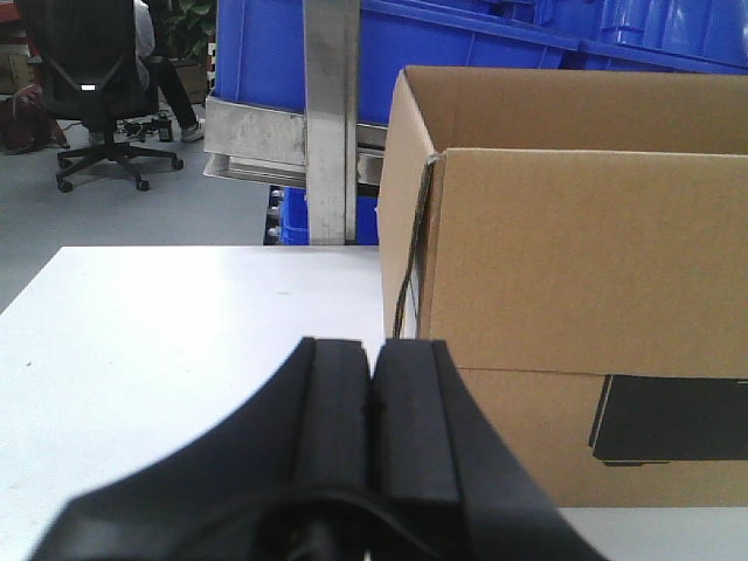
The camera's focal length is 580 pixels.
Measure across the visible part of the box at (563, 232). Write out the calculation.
True span ≈ 37.7 cm
Opposite edges: (563, 70), (563, 505)
Span in pixels = 505 - 70 = 435 px
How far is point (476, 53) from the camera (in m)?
0.77
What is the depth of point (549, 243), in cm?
31.1
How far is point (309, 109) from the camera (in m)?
0.69
